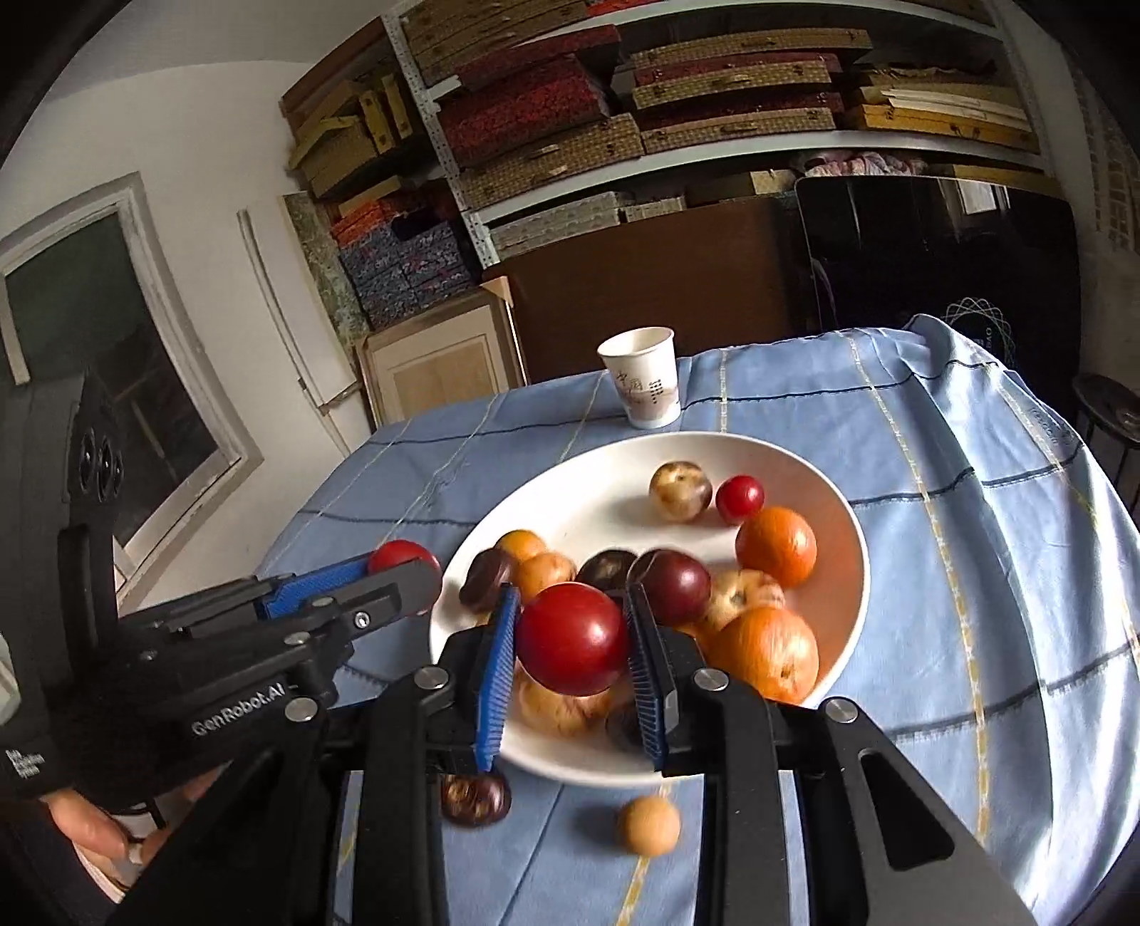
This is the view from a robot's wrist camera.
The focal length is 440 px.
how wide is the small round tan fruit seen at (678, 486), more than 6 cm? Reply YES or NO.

NO.

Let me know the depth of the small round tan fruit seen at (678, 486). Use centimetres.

27.9 cm.

